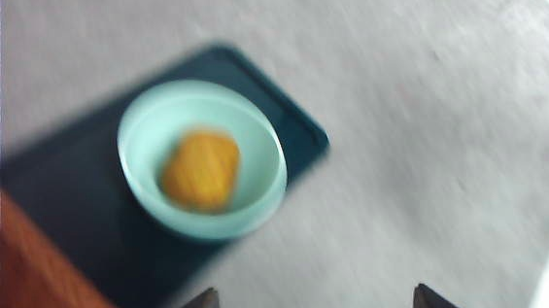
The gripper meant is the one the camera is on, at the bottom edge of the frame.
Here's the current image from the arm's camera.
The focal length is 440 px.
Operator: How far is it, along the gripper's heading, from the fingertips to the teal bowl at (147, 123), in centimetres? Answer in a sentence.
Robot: The teal bowl at (147, 123) lies ahead of the gripper tips, along the gripper axis, by 24.6 centimetres.
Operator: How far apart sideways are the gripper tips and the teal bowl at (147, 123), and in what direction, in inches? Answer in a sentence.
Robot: The left/right displacement of the teal bowl at (147, 123) relative to the tool tip is 5.4 inches left.
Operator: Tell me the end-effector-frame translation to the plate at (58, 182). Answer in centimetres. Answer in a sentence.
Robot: In the end effector's own frame, reaching the plate at (58, 182) takes a move of 19.9 centimetres left, 4.0 centimetres down and 21.6 centimetres forward.
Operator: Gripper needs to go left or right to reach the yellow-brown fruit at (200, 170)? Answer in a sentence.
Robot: Relative to the gripper, the yellow-brown fruit at (200, 170) is on the left.
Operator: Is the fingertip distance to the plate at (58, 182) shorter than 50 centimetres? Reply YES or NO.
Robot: YES.
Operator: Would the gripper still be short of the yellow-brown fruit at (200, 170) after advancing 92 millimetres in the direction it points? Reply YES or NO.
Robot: YES.
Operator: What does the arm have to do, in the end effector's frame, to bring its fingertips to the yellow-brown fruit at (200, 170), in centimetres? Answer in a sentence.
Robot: The hand-frame displacement from the fingertips to the yellow-brown fruit at (200, 170) is 9.3 centimetres left, 3.4 centimetres down and 22.6 centimetres forward.
